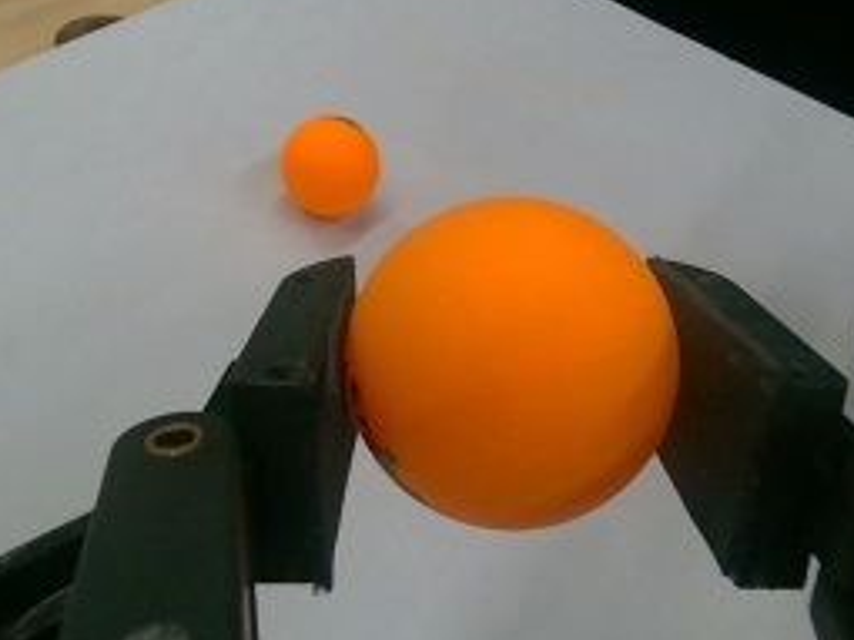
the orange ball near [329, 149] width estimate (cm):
4
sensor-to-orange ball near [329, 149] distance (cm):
28
